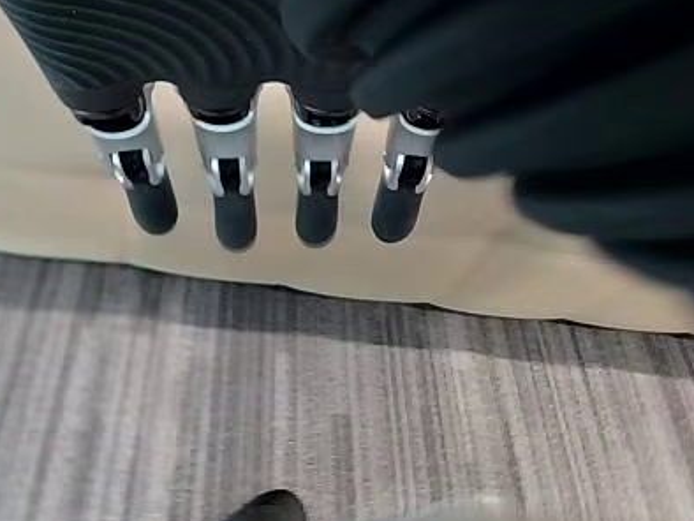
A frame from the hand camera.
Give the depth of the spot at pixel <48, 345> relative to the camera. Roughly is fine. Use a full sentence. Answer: The spot at pixel <48, 345> has a depth from the camera of 57 cm.
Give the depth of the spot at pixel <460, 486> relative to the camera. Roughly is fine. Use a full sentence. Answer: The spot at pixel <460, 486> has a depth from the camera of 61 cm.
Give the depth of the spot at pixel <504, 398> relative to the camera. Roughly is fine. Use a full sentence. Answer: The spot at pixel <504, 398> has a depth from the camera of 69 cm.
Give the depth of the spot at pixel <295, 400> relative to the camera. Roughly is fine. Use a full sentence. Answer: The spot at pixel <295, 400> has a depth from the camera of 61 cm.
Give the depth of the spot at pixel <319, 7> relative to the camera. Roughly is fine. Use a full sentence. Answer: The spot at pixel <319, 7> has a depth from the camera of 7 cm.
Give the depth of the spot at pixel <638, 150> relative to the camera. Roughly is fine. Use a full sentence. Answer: The spot at pixel <638, 150> has a depth from the camera of 8 cm.
